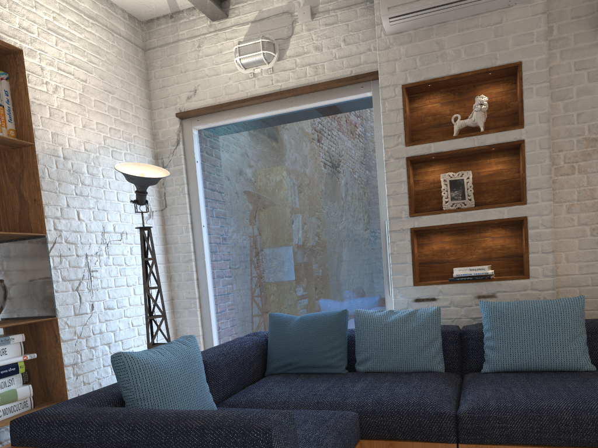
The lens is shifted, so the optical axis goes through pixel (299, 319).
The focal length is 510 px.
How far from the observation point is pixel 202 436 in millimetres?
1503

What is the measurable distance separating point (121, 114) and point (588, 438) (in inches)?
137

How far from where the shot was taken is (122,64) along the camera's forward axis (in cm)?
367

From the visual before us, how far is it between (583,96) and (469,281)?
49.1 inches

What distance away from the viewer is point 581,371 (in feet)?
8.50

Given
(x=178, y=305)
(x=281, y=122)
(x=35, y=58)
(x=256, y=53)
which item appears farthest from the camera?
(x=178, y=305)

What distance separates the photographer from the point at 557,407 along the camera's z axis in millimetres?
2142

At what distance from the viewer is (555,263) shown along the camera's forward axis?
315 centimetres

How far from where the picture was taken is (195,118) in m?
3.88

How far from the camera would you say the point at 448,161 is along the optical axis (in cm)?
328

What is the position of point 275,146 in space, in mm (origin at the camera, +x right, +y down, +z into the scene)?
(-175, -1277, 3762)

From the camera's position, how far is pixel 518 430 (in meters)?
2.15

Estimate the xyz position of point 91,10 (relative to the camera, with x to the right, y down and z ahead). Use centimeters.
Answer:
(-138, -206, 339)

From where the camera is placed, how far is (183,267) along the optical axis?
4038mm

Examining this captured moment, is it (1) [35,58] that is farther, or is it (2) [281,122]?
(2) [281,122]

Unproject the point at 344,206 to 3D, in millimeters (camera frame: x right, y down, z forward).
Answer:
(328, -802, 3642)

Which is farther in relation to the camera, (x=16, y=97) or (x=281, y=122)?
(x=281, y=122)

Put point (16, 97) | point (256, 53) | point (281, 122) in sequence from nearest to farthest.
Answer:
point (16, 97) → point (256, 53) → point (281, 122)

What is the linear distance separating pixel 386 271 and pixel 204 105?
1845 millimetres

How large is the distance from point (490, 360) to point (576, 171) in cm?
131

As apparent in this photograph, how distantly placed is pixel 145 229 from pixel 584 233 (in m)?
2.70

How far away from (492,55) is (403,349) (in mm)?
1791

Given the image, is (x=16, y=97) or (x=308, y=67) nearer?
(x=16, y=97)
